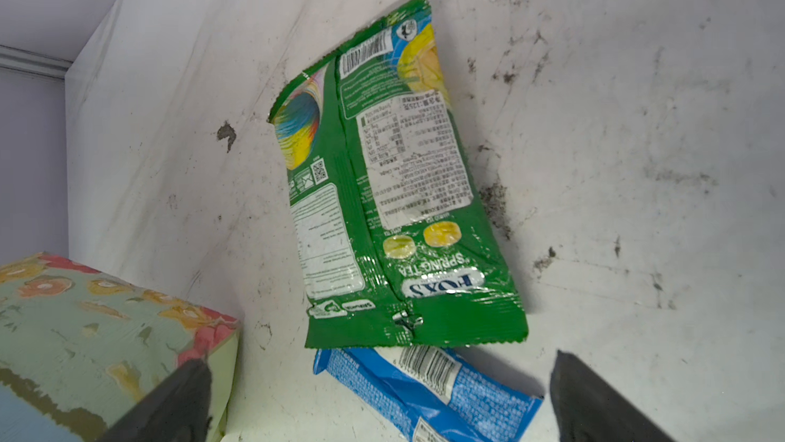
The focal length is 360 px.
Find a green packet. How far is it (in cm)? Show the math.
Location: (404, 269)
Edges: (330, 53), (419, 343)
Size in the image = √((419 − 330)² + (343 − 53)²) = 303 px
True size ≈ 16.3 cm
Distance from the camera = focal length × true size ÷ size in the image = 360 × 16.3 ÷ 303 = 19.4 cm
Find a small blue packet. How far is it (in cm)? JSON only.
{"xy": [464, 419], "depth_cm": 17.1}
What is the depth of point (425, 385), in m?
0.187
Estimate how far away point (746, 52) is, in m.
0.130
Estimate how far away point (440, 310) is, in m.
0.180
